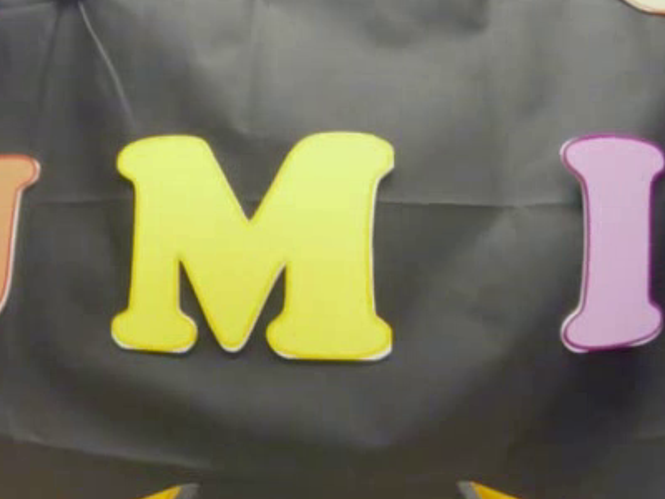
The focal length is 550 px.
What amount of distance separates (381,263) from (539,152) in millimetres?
260

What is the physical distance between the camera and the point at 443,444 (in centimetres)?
60.7

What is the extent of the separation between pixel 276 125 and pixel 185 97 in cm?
13.5

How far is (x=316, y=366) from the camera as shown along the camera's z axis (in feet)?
2.04

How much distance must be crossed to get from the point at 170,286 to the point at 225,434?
0.22 m

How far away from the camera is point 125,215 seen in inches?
25.42

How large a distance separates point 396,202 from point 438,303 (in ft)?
0.48

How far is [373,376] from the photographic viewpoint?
24.22 inches

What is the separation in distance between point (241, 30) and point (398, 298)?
45.9 cm

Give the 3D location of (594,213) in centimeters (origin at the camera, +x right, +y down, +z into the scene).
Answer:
(33.0, -5.2, 61.4)

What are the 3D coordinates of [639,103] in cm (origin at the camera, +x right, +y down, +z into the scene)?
(42.8, -23.2, 63.0)

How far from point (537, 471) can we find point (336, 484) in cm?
26.4

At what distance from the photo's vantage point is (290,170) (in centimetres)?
64.6

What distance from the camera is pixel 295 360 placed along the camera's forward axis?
62.3 cm

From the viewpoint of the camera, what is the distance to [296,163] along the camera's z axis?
647 mm

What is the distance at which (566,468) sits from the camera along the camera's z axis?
1.975 feet

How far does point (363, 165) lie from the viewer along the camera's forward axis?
643mm

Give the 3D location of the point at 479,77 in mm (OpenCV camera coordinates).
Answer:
(194, -258, 653)
